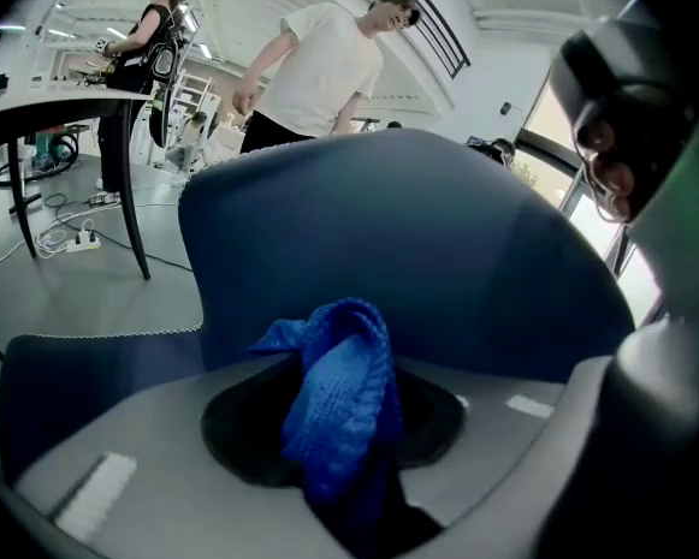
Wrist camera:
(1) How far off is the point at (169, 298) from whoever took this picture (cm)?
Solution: 54.1 centimetres
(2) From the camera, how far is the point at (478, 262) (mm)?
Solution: 95 millimetres
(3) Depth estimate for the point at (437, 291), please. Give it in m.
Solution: 0.102 metres
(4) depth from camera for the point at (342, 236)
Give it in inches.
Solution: 4.8 inches
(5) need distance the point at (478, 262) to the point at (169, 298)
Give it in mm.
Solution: 929 millimetres
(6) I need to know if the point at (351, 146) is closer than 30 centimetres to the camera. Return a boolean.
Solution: true
